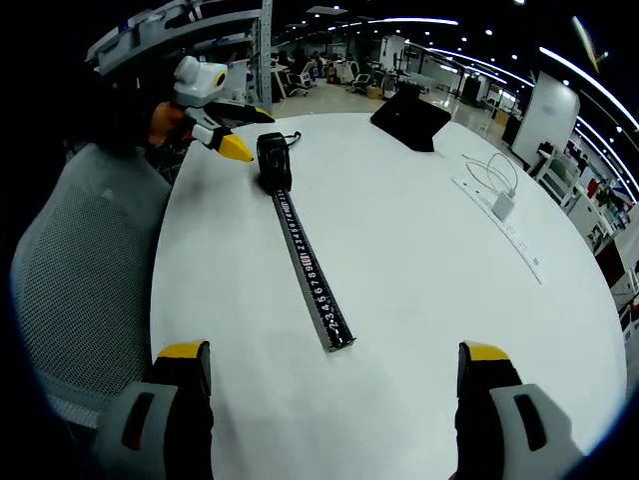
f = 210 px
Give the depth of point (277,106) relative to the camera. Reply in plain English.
Around 313 centimetres.
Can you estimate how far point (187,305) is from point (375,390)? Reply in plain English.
Looks like 22 centimetres.
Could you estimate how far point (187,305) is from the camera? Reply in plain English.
I'd estimate 20 centimetres.
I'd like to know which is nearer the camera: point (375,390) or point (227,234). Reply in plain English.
Point (375,390) is closer.
